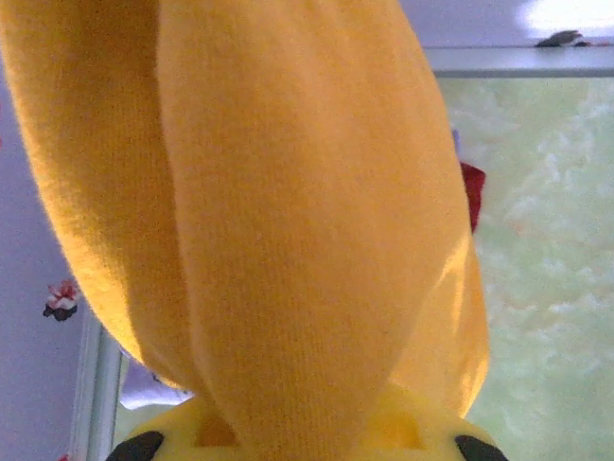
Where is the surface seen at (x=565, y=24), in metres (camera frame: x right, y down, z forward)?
(0.206, -0.164, 0.331)

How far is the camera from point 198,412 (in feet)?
0.223

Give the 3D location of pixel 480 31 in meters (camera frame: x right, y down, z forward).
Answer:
(0.143, -0.164, 0.342)

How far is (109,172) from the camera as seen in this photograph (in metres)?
0.066

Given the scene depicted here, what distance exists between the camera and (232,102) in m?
0.061

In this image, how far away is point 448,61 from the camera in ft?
1.176

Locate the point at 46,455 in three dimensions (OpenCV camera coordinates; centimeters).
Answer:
(-22.0, 18.9, 34.3)

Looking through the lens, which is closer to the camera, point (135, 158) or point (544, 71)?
point (135, 158)

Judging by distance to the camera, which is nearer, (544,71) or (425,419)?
(425,419)

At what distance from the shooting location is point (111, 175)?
0.066 m

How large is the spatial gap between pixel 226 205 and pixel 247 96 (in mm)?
16

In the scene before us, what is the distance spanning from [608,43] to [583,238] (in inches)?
6.62

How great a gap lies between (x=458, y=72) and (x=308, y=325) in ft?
1.164

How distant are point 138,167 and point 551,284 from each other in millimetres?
333

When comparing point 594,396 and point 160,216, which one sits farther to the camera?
point 594,396

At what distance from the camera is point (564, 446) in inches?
11.79

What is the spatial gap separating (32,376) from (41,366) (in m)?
0.011

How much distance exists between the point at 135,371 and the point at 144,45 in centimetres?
25.1

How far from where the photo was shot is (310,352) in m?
0.058

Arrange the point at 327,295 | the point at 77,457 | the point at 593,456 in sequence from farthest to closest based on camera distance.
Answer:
the point at 77,457 → the point at 593,456 → the point at 327,295

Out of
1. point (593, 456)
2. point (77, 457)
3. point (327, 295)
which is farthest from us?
point (77, 457)

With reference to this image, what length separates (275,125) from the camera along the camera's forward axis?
6.2 centimetres

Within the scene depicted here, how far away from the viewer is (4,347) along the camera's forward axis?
0.989ft
